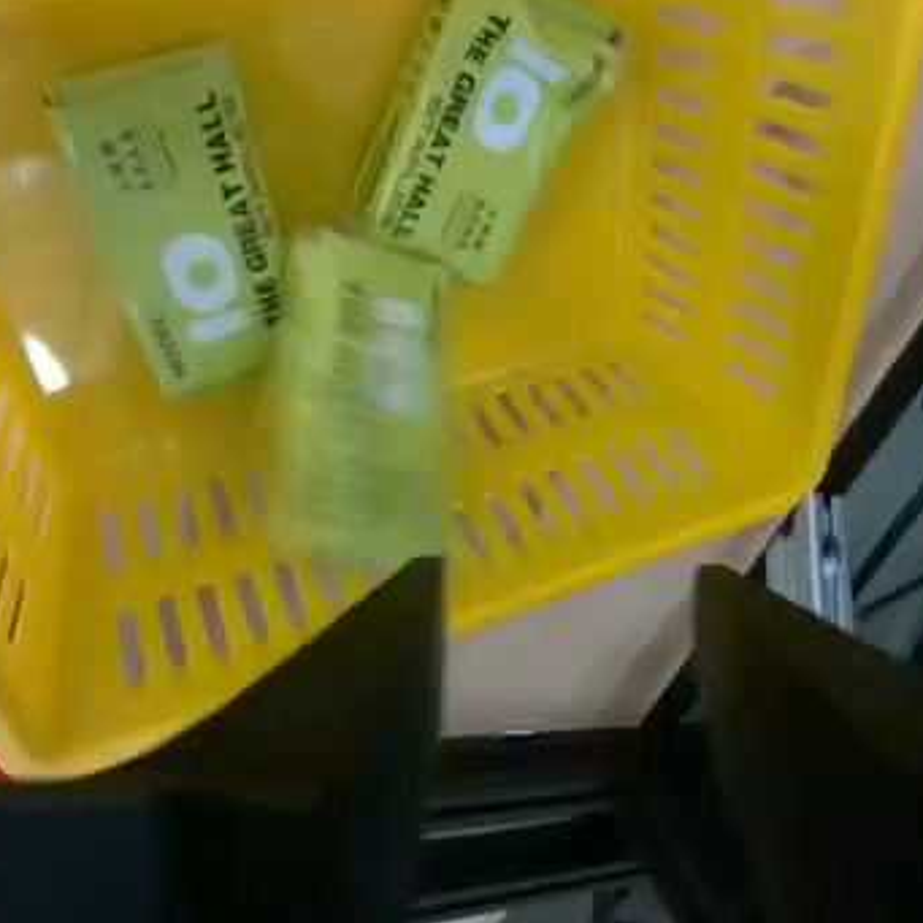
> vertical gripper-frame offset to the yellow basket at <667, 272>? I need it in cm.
That's 1.8 centimetres up, gripper frame.
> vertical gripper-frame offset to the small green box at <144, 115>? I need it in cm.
That's 5.9 centimetres up, gripper frame.
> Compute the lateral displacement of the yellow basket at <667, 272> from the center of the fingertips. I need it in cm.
Estimate: 3.9 centimetres right.
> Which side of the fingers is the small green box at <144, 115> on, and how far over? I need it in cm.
That's 7.6 centimetres left.
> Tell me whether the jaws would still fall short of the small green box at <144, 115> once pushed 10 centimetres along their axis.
nope
